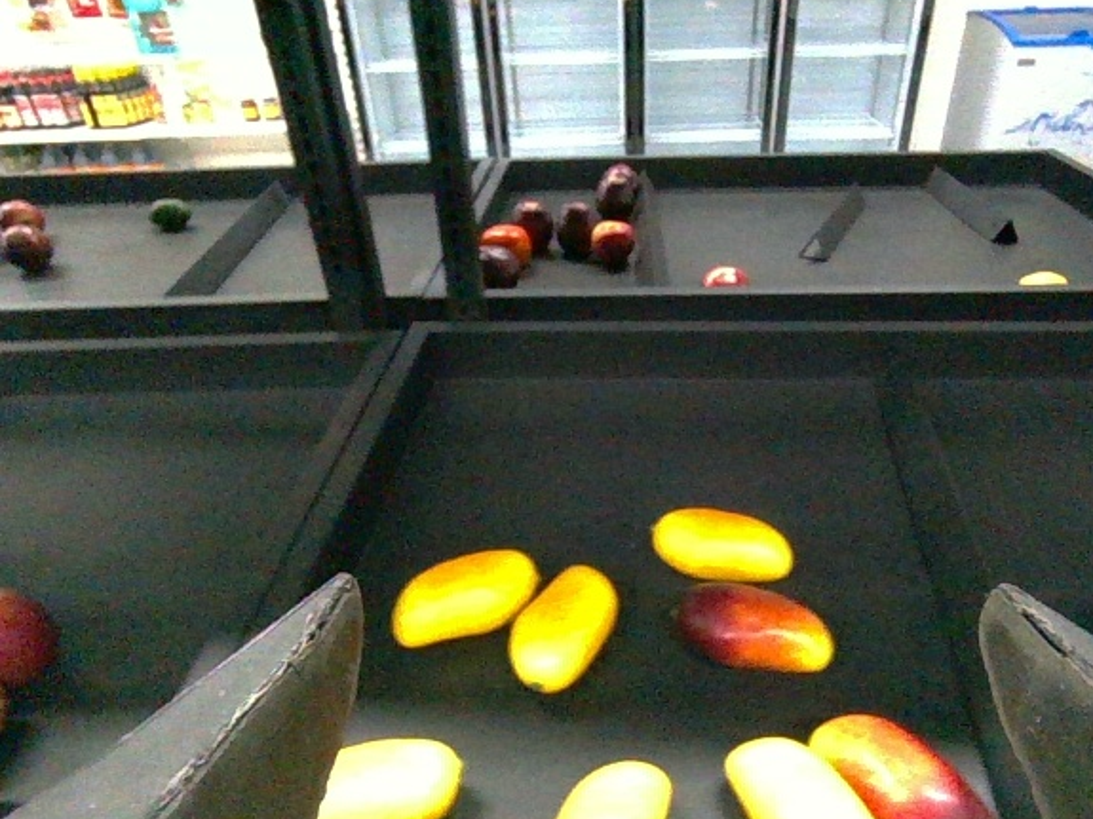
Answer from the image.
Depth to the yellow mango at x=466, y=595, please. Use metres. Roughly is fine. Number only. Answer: 0.59
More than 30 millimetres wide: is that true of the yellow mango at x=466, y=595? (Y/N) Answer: Y
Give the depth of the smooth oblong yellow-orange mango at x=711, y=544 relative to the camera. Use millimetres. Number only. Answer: 639
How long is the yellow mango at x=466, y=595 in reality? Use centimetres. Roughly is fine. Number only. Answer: 12
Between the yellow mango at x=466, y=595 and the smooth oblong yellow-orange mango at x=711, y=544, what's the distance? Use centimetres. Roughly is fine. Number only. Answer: 21
